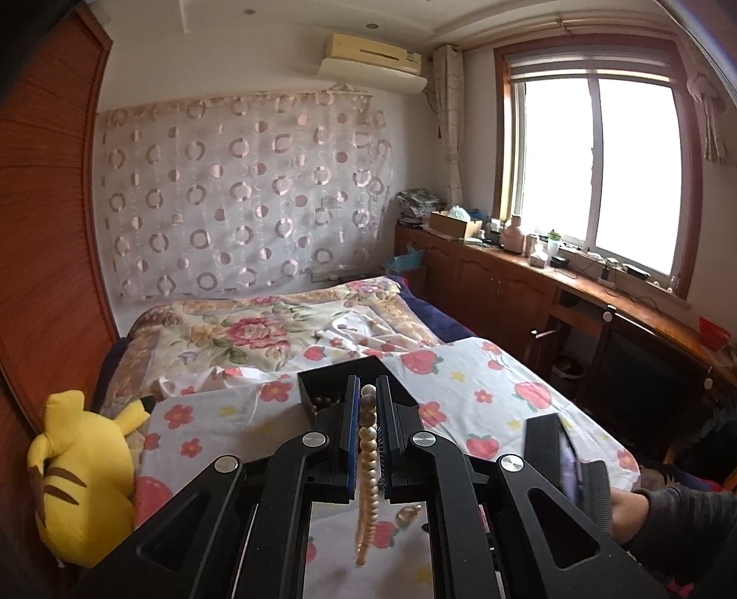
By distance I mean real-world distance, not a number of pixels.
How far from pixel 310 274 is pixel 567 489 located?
2.22 metres

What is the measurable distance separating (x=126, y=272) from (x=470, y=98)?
117.53 inches

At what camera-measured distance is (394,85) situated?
5.734 feet

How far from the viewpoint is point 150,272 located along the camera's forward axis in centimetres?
160.0

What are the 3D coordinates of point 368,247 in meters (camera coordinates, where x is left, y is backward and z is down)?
(-0.005, -2.315, -0.547)

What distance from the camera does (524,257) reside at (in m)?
1.53

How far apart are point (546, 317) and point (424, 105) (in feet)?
6.73

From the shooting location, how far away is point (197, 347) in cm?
95.3

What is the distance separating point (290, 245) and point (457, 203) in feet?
4.47

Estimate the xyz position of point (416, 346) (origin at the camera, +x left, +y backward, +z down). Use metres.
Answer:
(-0.168, -0.982, 0.115)

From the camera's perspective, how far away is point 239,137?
5.023 feet

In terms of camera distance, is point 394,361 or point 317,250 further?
point 317,250

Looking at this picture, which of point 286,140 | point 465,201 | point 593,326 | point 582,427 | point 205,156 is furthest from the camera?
point 465,201

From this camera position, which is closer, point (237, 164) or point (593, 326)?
point (593, 326)

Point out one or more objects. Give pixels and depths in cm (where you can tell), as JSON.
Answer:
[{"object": "black box", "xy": [340, 372], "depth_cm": 41.8}, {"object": "pearl necklace", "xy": [367, 442]}]

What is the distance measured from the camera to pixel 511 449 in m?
0.33

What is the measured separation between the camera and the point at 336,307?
53.51 inches

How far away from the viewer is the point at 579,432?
0.33 meters
